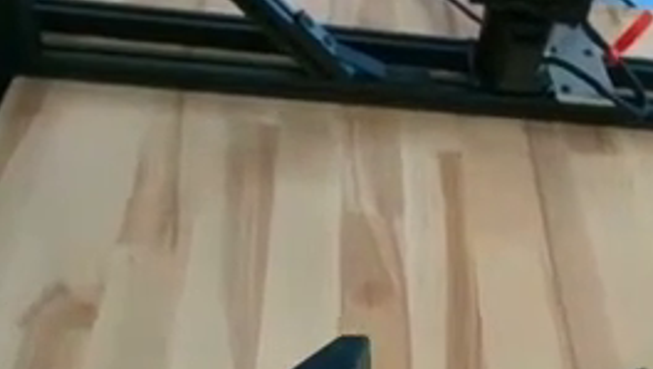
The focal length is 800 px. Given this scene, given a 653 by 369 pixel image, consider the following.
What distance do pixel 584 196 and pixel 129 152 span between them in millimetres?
318

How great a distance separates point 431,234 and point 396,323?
0.259ft

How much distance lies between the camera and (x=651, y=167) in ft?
1.96

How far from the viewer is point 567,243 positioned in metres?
0.53

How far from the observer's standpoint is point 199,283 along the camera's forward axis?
19.57 inches

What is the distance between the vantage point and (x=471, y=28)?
0.71 meters

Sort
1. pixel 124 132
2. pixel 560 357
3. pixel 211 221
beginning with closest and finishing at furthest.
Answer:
1. pixel 560 357
2. pixel 211 221
3. pixel 124 132

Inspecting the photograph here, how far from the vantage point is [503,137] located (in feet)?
2.00

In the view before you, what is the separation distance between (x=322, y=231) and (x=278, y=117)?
0.12 m

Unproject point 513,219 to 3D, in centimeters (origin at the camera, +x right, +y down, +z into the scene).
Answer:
(13.1, 2.4, 54.9)

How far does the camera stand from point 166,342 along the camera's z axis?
1.527ft

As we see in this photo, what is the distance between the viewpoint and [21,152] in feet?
1.87

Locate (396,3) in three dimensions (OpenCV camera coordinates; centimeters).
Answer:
(6.6, -16.0, 73.0)

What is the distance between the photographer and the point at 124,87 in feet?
2.04

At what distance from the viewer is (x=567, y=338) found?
0.48 m

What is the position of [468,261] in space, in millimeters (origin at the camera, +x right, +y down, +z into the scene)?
(94, 50, 518)

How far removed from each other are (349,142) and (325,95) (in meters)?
0.05

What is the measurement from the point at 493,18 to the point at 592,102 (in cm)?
10.5

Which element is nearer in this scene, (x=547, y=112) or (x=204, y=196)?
(x=204, y=196)

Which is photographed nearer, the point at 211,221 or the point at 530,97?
the point at 211,221

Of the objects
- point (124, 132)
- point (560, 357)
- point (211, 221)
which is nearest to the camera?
point (560, 357)

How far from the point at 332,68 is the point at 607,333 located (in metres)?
0.28

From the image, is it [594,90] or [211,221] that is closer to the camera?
[211,221]
